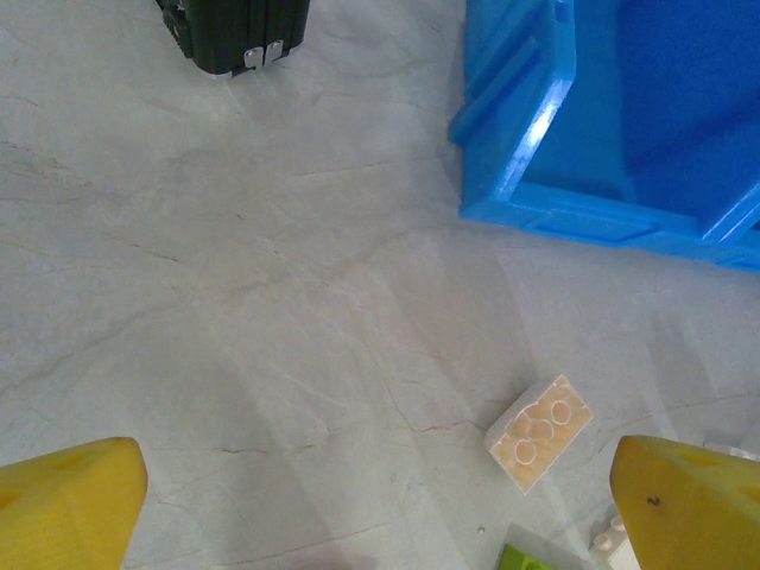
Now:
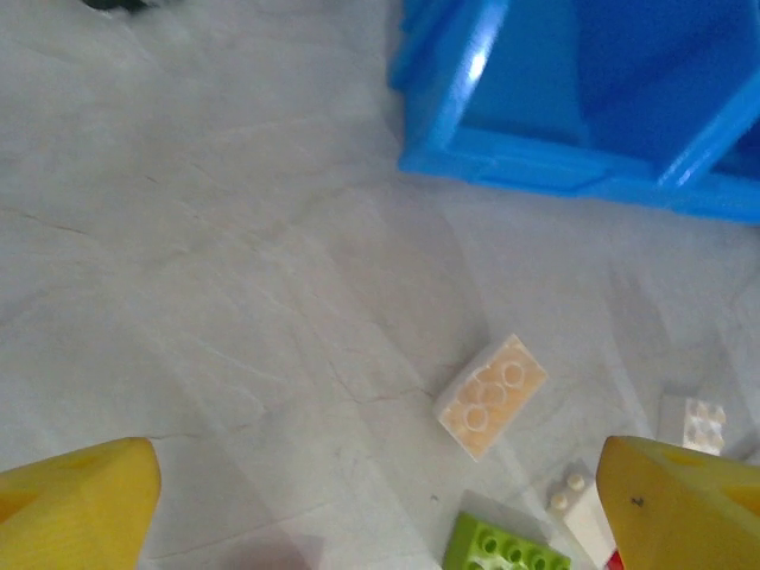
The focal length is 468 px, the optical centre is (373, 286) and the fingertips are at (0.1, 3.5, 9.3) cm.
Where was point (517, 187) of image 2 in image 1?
[567, 236]
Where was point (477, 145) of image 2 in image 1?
[536, 198]
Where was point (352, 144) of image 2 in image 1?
[415, 191]
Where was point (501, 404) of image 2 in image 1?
[549, 440]
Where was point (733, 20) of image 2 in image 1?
out of view
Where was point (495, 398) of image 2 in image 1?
[543, 434]
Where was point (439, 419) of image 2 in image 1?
[490, 451]
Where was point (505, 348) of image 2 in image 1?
[553, 386]
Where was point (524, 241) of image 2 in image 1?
[571, 287]
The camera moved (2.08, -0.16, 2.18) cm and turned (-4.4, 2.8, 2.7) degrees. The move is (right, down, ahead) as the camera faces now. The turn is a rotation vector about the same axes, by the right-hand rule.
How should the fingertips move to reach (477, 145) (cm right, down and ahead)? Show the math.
Same point in image 1: (536, 198)
Lens distortion: small
With the camera's turn undone = (536, 198) rotated by (4.4, -2.8, -2.7) degrees = (508, 155)
Disparity in x = 508 - 477 = 31 px
Pixels from centre = 508 - 373 = 135 px
Depth = (focal length · move right - pixels from centre · move ahead) / disparity = (468 · 2.08 - 135 · 2.18) / 31 = (973.44 - 294.3) / 31 = 679.14 / 31 = 21.9 cm
Right of the camera = (x - centre x) · depth / focal length = (477 - 373) · 21.9 / 468 = 4.9 cm
Down from the camera = (y - centre y) · depth / focal length = (145 - 286) · 21.9 / 468 = -6.6 cm
From the fingertips = (right, down, depth) - fingertips = (4.9, -6.6, 21.9) - (0.1, 3.5, 9.3) = (4.8, -10.1, 12.6) cm
Between the fingers? no
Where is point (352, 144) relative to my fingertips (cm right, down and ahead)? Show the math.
Same point in image 1: (415, 191)
Lens distortion: small
With the camera's turn undone = (415, 191) rotated by (4.4, -2.8, -2.7) degrees = (387, 152)
Disparity in x = 387 - 352 = 35 px
Pixels from centre = 387 - 373 = 14 px
Depth = (focal length · move right - pixels from centre · move ahead) / disparity = (468 · 2.08 - 14 · 2.18) / 35 = (973.44 - 30.52) / 35 = 942.92 / 35 = 26.9 cm
Right of the camera = (x - centre x) · depth / focal length = (352 - 373) · 26.9 / 468 = -1.2 cm
Down from the camera = (y - centre y) · depth / focal length = (144 - 286) · 26.9 / 468 = -8.2 cm
From the fingertips = (right, down, depth) - fingertips = (-1.2, -8.2, 26.9) - (0.1, 3.5, 9.3) = (-1.3, -11.7, 17.6) cm
Between the fingers? no
